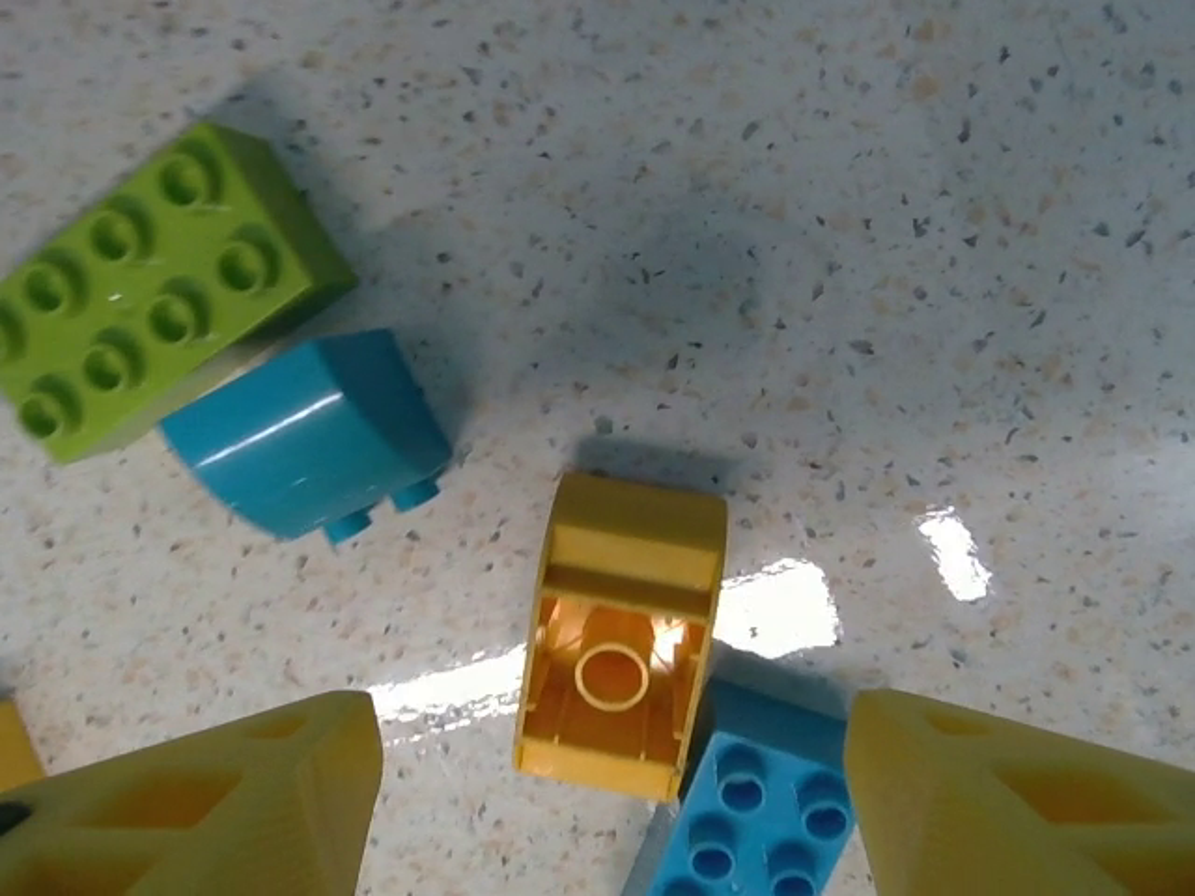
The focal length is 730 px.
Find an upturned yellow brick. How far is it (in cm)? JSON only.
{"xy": [620, 637], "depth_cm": 13.1}
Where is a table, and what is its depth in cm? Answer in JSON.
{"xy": [934, 280], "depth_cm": 13.0}
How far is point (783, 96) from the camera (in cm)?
12.6
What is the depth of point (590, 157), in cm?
13.2
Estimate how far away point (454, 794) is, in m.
0.165
